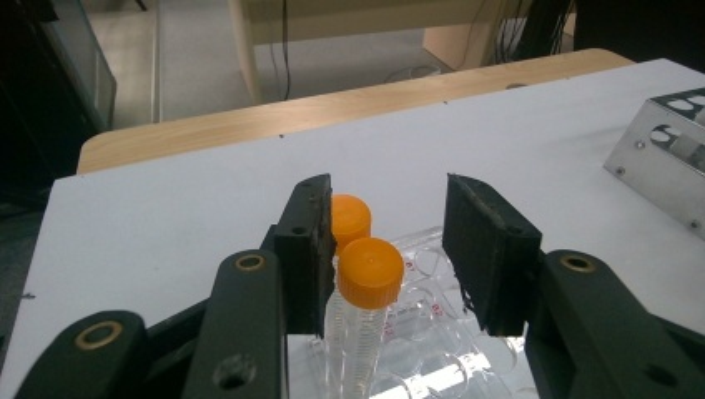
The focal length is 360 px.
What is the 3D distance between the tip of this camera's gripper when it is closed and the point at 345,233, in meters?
0.017

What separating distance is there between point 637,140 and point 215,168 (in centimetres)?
37.5

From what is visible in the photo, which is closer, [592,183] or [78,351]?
[78,351]

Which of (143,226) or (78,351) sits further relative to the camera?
(143,226)

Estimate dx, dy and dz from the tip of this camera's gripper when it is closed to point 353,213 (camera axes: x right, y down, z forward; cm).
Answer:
(-0.9, 0.3, 1.5)

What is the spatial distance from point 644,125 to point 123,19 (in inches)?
126.41

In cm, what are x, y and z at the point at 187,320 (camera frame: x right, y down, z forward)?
(-3.2, 2.3, 6.9)

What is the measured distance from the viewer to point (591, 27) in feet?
4.207

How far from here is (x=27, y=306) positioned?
226 mm

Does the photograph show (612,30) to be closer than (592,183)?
No

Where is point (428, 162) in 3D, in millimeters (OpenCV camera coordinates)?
(73, -36, 346)

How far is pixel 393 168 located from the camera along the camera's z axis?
0.337 meters

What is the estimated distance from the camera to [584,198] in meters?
0.315

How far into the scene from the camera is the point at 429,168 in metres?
0.339

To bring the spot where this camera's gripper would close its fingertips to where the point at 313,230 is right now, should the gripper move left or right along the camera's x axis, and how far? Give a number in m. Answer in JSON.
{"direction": "left", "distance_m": 0.018}

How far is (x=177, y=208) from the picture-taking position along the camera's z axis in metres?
0.290

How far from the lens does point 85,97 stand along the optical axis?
1.181 metres

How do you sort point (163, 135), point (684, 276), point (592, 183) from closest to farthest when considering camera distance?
1. point (684, 276)
2. point (592, 183)
3. point (163, 135)

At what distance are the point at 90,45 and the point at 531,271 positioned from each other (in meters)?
1.834

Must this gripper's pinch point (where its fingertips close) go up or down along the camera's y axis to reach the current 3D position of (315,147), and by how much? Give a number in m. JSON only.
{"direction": "up", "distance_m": 0.054}

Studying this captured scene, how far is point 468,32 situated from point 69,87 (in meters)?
1.662

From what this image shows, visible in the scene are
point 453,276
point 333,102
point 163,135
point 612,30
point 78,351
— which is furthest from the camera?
point 612,30

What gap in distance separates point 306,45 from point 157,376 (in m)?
2.448

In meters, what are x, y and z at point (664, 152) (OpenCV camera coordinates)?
(0.258, -0.039, 0.296)

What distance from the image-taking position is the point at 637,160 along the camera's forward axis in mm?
317

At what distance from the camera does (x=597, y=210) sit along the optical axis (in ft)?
1.003

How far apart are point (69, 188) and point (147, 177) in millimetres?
62
